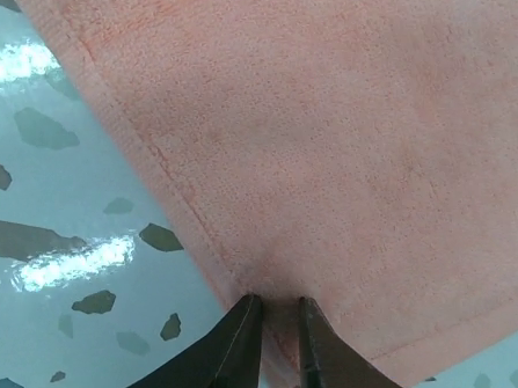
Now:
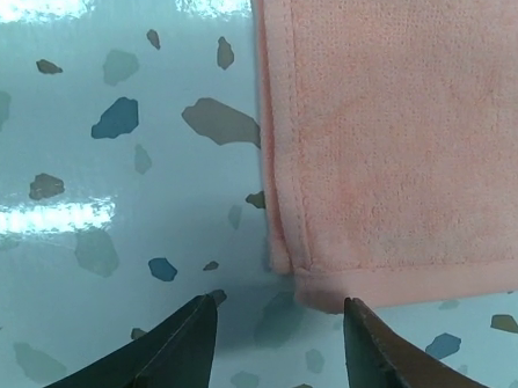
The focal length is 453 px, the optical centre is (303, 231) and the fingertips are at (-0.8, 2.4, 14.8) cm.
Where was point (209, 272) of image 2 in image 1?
[58, 383]
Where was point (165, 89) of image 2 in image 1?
out of view
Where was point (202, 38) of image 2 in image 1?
out of view
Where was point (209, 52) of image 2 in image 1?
out of view
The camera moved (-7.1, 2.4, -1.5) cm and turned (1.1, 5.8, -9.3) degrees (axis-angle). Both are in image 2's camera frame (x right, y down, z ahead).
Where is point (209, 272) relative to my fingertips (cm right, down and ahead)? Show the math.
Same point in image 1: (58, 383)
Lens distortion: small
Corrected for the turn = (58, 383) rotated by (-1.1, -5.8, 9.3) degrees = (-31, 355)
Shift in x = -31 − 209 = -240 px
Pixels from centre = -31 − 303 = -334 px
Depth = (focal length × move right − pixels from centre × move ahead) ÷ shift = (453 × (-7.1) − (-334) × (-1.5)) ÷ (-240) = (-3216.3 − 501) ÷ (-240) = -3717.3 ÷ (-240) = 15.5 cm
Right of the camera = (x − centre x) × depth ÷ focal length = (209 − 303) × 15.5 ÷ 453 = -3.2 cm
Down from the camera = (y − centre y) × depth ÷ focal length = (272 − 231) × 15.5 ÷ 453 = 1.4 cm
From the fingertips = (right, down, depth) − fingertips = (-3.2, 1.4, 15.5) − (-0.8, 2.4, 14.8) = (-2.4, -1.0, 0.7) cm
Would the fingertips close on that exact spot? maybe
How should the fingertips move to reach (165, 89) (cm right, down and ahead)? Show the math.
Same point in image 1: out of view, so can't triangulate
Estimated depth ≈ 13.1 cm
Right of the camera = (x − centre x) × depth ÷ focal length = (165 − 303) × 13.1 ÷ 453 = -4.0 cm
Down from the camera = (y − centre y) × depth ÷ focal length = (89 − 231) × 13.1 ÷ 453 = -4.1 cm
From the fingertips = (right, down, depth) − fingertips = (-4.0, -4.1, 13.1) − (-0.8, 2.4, 14.8) = (-3.2, -6.5, -1.7) cm
Would the fingertips close on that exact spot? no
